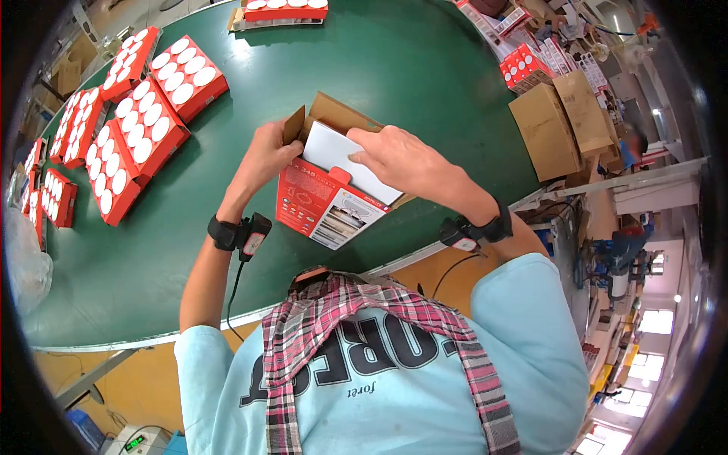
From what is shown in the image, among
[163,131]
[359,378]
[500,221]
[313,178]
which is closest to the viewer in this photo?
[359,378]

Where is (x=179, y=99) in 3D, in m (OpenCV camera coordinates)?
(-0.517, -0.338, 0.450)

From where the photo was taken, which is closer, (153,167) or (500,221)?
(500,221)

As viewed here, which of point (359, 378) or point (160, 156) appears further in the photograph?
point (160, 156)

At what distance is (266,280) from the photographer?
605 mm

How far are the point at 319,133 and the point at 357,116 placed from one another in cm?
6.7

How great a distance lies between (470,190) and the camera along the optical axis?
234 millimetres

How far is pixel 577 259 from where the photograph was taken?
94.9cm

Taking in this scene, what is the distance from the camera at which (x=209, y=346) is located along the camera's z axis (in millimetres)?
206

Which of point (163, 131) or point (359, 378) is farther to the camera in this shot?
point (163, 131)

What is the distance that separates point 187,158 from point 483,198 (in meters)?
0.732

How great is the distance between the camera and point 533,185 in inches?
35.80

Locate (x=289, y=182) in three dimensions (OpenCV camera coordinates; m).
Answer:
(-0.124, -0.062, 0.391)

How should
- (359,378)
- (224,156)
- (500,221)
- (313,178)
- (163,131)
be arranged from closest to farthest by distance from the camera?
(359,378), (500,221), (313,178), (163,131), (224,156)

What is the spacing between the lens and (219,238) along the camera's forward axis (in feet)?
0.806

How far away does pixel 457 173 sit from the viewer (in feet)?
0.765

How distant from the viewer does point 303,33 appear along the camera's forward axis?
2.149 ft

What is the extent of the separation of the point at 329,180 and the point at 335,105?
10.8cm

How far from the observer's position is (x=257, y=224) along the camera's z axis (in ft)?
0.987

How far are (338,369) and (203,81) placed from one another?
29.21 inches

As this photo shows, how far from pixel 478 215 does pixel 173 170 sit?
2.447ft

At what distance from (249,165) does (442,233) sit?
25.9 centimetres

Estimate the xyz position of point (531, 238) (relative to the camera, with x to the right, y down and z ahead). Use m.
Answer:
(0.246, 0.029, 0.268)
